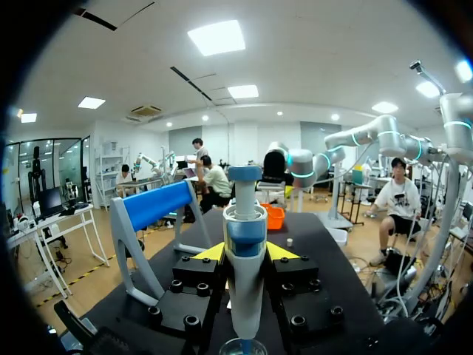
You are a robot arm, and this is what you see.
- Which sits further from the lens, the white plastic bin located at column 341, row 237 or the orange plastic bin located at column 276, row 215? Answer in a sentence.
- The white plastic bin is further away.
